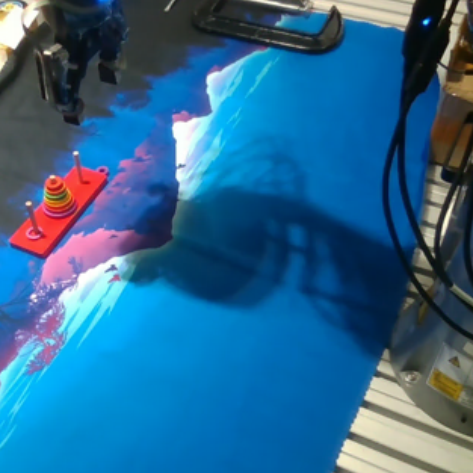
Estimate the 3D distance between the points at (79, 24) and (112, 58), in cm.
11.4
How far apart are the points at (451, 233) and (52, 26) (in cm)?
47.3
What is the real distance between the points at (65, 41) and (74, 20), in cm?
2.8
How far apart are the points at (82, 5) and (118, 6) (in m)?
0.10
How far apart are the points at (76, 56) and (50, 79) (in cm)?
4.3
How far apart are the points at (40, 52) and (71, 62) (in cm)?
4.9
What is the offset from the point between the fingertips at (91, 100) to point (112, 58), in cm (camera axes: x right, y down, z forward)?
2.6, -5.0, -0.4
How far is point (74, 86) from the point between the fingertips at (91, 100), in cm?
6.7
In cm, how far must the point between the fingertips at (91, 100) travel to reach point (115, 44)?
7.2
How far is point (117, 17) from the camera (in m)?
0.81
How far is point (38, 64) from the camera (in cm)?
74.2
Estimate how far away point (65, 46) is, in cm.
74.7
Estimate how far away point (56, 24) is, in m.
0.73
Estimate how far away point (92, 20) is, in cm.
73.3
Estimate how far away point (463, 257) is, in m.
0.69
